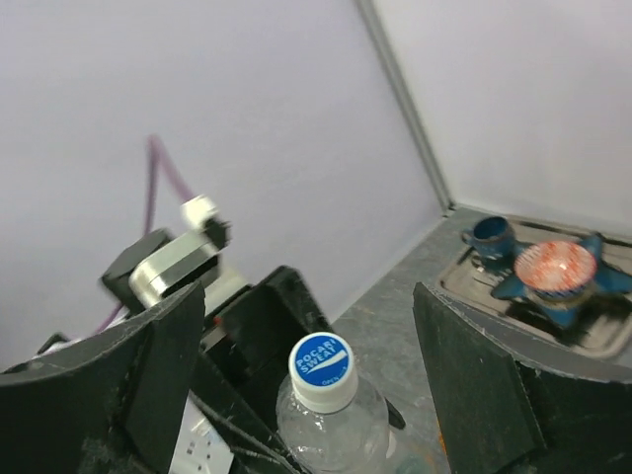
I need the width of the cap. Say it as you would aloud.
Three centimetres

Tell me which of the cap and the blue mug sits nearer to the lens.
The cap

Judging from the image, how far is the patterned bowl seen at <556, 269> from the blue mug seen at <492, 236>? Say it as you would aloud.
Fifteen centimetres

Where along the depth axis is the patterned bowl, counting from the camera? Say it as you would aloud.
Sixty-nine centimetres

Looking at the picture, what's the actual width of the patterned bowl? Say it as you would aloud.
Twelve centimetres

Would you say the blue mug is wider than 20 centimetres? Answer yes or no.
No

